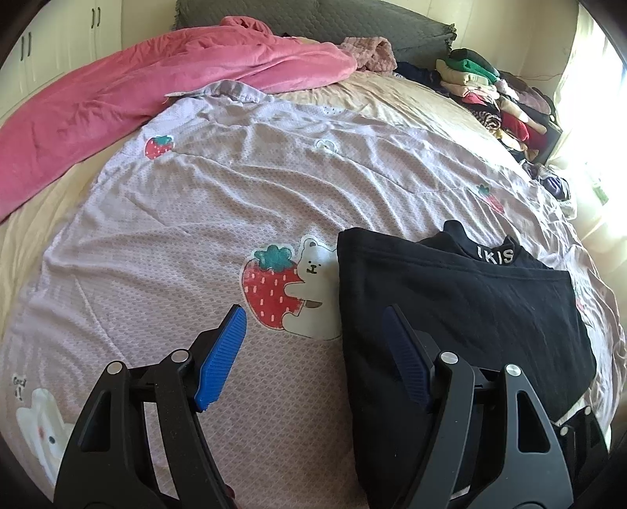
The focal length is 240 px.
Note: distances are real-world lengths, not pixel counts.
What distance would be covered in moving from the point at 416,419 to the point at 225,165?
0.317 metres

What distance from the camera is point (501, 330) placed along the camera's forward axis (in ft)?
0.557

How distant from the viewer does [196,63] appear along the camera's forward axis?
15.80 inches

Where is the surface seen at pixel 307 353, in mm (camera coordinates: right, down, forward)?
(-4, 72, 157)

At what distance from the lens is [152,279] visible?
0.169m

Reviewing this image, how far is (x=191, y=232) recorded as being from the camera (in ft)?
0.667

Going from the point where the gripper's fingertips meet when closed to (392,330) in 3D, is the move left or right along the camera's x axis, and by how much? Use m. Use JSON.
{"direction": "right", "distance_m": 0.035}

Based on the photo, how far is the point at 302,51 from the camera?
59.6 centimetres

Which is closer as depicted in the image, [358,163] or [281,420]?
[281,420]

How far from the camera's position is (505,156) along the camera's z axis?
2.115ft

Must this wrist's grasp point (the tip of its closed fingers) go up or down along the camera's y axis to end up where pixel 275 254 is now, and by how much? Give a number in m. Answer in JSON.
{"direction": "up", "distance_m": 0.031}

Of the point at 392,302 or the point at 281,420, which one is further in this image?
the point at 392,302

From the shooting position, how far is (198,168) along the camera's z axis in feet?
0.865

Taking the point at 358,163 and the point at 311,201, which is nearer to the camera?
the point at 311,201

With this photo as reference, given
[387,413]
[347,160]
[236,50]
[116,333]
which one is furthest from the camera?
[236,50]

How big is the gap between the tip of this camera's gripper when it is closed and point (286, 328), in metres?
0.046

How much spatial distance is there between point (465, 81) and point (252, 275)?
172.8 centimetres

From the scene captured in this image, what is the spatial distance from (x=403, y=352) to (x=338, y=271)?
0.119m

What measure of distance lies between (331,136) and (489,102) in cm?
153.8

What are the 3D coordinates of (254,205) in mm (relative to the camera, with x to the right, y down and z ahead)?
(-58, -45, 233)

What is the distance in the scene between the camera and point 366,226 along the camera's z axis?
23.8cm

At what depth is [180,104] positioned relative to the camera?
366mm

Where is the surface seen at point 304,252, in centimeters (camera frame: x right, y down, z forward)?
(-0.7, 0.2, 20.6)

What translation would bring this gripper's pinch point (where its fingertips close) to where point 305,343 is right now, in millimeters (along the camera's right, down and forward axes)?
(-5, 31, 31)

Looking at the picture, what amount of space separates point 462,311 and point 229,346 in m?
0.175

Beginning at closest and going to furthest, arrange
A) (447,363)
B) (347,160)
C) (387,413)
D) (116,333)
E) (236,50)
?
1. (447,363)
2. (387,413)
3. (116,333)
4. (347,160)
5. (236,50)

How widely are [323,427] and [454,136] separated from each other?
2.566 ft
